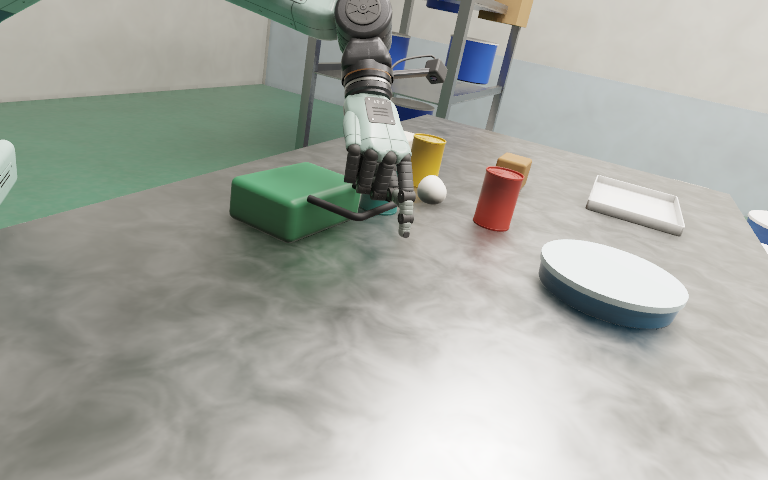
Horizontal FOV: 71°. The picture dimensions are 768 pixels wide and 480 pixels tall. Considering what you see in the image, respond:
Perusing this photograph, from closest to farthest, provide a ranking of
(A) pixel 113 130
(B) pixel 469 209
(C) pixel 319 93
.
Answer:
1. (B) pixel 469 209
2. (A) pixel 113 130
3. (C) pixel 319 93

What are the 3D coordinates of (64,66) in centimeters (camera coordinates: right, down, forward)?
(-253.2, -137.5, 430.4)

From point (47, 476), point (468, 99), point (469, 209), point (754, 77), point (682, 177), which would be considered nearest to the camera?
point (47, 476)

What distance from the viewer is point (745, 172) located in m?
4.854

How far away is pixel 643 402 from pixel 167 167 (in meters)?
3.302

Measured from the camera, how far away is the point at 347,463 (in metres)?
0.381

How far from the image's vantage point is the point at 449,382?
488 millimetres

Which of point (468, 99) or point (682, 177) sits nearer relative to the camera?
point (468, 99)

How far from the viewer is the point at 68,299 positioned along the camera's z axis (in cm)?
49.7

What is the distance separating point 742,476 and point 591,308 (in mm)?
238

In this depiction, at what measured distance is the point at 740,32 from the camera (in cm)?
458.4

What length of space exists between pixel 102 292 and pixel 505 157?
81.2cm

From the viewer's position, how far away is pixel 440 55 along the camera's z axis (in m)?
5.663

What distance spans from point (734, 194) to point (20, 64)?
19.686 ft

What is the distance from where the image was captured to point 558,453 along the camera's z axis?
430 millimetres

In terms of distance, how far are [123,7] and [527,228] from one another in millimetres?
4848

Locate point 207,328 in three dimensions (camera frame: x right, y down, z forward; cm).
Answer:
(-16.1, 8.1, 49.5)

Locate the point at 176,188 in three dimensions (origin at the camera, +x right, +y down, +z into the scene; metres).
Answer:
(-0.302, -0.075, 0.790)

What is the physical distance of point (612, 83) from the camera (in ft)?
16.674

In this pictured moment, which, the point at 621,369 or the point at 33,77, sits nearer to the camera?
the point at 621,369

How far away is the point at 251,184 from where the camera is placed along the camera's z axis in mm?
692

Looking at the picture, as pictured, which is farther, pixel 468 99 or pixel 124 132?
pixel 124 132

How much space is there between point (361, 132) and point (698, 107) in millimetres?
5200
